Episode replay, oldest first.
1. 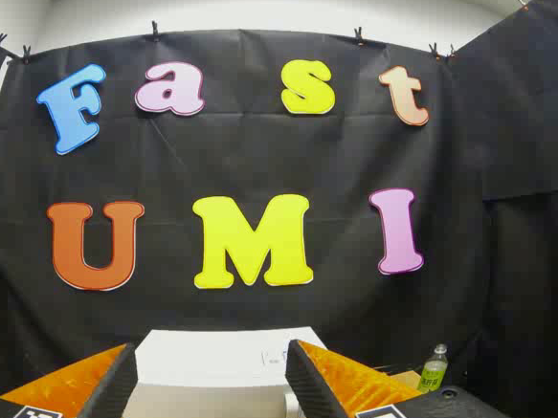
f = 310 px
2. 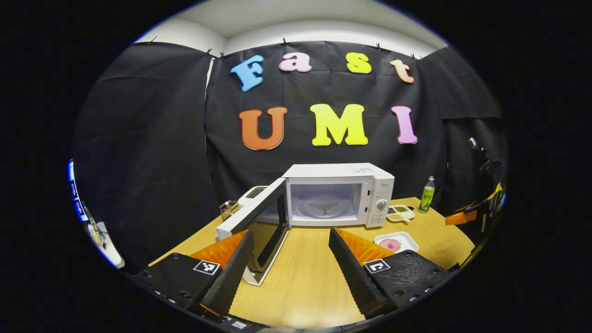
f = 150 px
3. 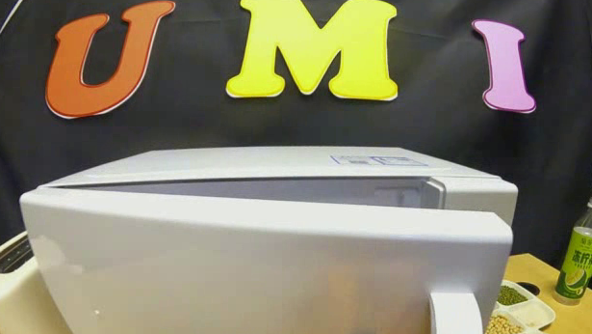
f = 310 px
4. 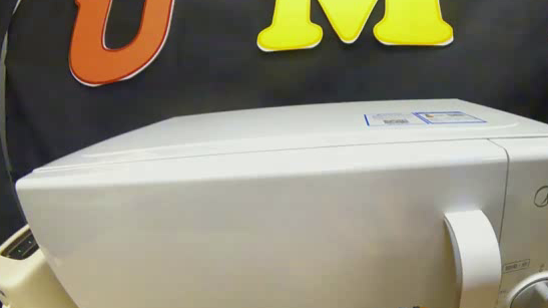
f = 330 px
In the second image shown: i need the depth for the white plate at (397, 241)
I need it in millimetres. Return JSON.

{"value_mm": 356}

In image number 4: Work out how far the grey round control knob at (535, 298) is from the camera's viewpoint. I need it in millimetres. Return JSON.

{"value_mm": 119}

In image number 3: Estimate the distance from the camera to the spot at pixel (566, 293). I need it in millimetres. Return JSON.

{"value_mm": 303}

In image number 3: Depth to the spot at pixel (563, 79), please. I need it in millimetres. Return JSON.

{"value_mm": 562}

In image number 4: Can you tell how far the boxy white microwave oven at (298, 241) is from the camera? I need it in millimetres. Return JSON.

{"value_mm": 144}

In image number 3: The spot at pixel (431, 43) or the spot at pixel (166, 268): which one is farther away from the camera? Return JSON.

{"value": "spot at pixel (431, 43)"}

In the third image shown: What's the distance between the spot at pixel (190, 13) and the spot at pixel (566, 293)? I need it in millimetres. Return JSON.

{"value_mm": 907}

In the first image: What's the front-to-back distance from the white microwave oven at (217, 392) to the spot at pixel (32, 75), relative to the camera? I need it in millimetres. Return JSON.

{"value_mm": 330}

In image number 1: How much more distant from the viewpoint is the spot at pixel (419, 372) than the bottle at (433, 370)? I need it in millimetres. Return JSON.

{"value_mm": 283}

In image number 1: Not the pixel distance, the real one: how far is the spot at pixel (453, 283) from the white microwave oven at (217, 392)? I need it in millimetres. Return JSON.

{"value_mm": 812}

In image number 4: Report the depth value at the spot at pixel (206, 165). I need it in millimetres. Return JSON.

{"value_mm": 150}

